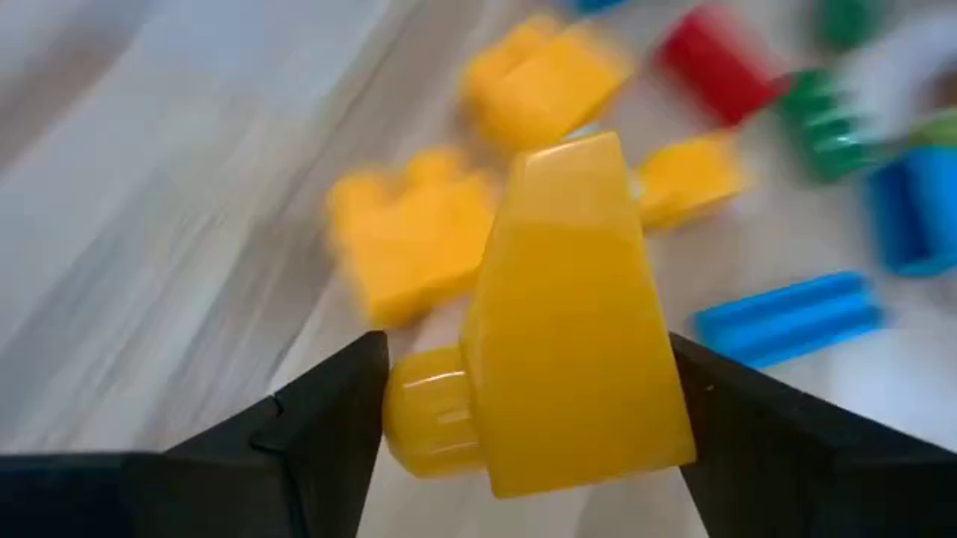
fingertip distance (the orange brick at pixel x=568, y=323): 2.7 centimeters.
